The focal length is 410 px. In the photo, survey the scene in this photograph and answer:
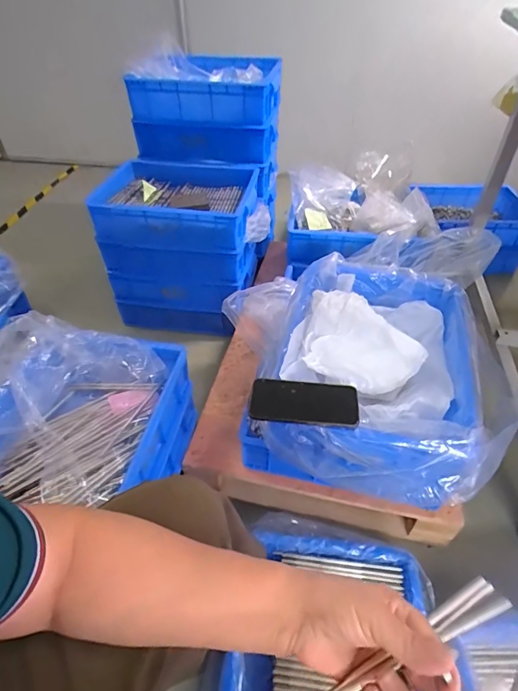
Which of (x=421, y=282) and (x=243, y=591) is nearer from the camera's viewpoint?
(x=243, y=591)

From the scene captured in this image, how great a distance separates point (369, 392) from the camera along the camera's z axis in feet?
2.23

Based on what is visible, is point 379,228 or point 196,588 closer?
point 196,588

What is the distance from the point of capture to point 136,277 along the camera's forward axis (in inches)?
46.61

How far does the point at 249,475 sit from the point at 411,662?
56.7cm

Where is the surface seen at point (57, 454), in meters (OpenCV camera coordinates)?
(-0.360, 0.196, 0.728)

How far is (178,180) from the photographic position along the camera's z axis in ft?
3.80

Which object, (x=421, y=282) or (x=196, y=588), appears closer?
(x=196, y=588)

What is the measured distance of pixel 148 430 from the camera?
26.85 inches

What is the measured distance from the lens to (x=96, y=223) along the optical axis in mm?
1084

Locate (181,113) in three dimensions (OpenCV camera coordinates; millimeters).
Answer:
(-208, -618, 1085)

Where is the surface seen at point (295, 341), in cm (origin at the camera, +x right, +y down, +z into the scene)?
(6.4, -0.7, 70.4)

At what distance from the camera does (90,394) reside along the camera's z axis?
2.674 ft

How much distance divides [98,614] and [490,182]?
1437mm

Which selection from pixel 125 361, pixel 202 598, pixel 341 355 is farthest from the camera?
pixel 125 361

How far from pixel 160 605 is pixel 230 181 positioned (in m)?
1.09

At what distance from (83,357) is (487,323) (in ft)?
3.34

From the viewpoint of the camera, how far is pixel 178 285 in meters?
1.17

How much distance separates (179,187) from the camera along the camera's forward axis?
1150mm

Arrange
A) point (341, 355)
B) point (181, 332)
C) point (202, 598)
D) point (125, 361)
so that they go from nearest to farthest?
1. point (202, 598)
2. point (341, 355)
3. point (125, 361)
4. point (181, 332)

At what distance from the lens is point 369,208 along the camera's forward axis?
43.95 inches

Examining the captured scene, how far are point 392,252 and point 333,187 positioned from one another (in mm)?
232

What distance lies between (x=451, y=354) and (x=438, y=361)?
0.089 ft
